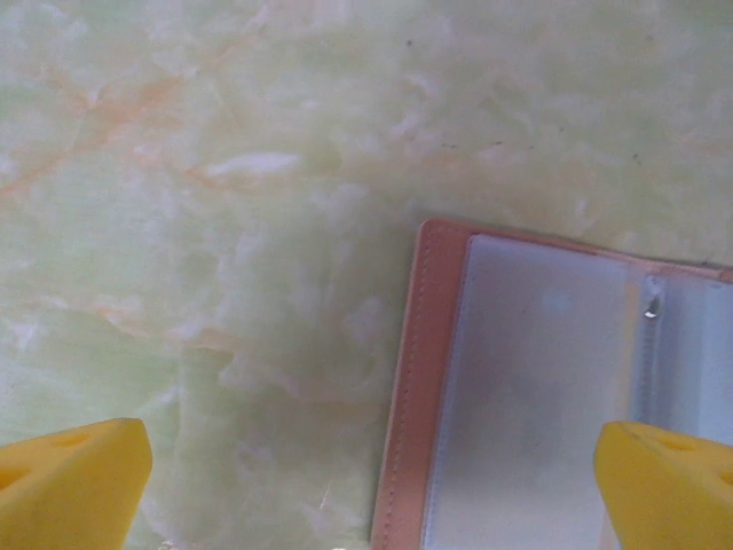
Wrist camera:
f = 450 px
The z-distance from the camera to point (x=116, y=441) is 3.2 inches.
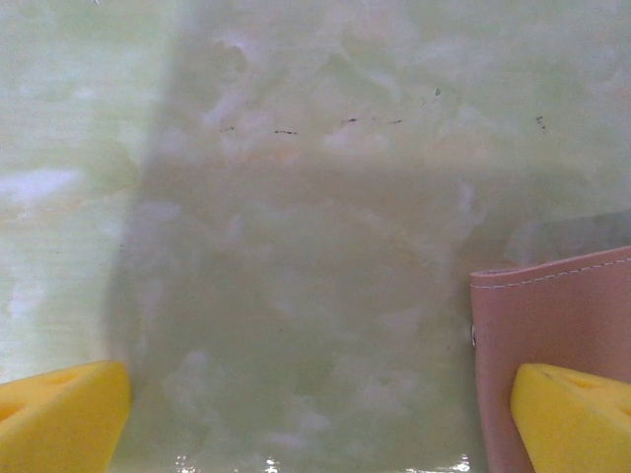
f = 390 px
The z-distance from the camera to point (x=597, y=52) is 4.1 inches.
